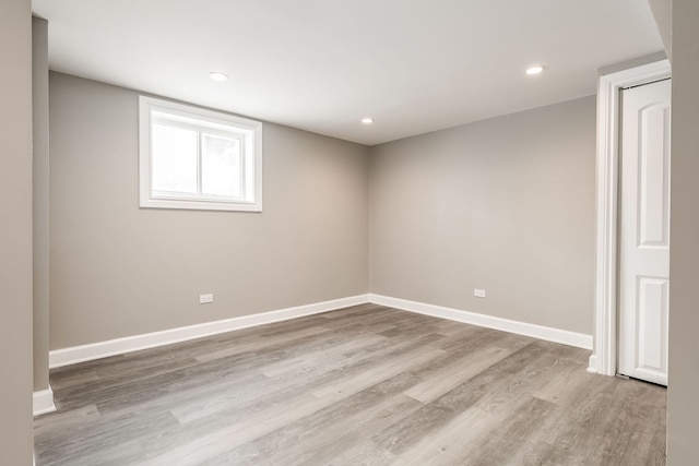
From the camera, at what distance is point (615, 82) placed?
8.57 ft

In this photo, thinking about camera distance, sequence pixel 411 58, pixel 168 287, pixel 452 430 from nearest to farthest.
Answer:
pixel 452 430 → pixel 411 58 → pixel 168 287

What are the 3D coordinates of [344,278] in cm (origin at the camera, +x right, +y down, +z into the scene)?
(-7, 68, 500)

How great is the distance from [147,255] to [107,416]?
1566 mm

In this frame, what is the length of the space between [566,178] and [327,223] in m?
2.90

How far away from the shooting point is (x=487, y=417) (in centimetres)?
205

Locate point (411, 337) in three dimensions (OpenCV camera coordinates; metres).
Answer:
(0.66, 1.12, 3.58)

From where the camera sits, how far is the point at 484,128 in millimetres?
4012

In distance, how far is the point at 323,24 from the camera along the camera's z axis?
2.13 meters

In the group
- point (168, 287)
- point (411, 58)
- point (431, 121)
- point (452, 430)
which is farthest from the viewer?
point (431, 121)

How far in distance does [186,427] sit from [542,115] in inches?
163

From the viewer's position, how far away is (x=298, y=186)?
4.45 m

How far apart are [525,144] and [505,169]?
33cm

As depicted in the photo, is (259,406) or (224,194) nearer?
(259,406)

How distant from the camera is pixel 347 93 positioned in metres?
3.22

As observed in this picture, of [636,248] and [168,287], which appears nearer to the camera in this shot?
[636,248]

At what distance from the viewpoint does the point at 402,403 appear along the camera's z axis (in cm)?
222

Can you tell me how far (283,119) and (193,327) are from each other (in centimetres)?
256

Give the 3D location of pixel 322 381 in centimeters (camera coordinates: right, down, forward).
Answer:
(-20, 113, 255)

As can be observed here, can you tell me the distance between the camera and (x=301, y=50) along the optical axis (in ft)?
7.99

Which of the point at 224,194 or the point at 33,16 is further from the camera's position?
the point at 224,194

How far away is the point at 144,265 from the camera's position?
3.22 metres

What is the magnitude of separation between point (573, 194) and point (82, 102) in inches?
182
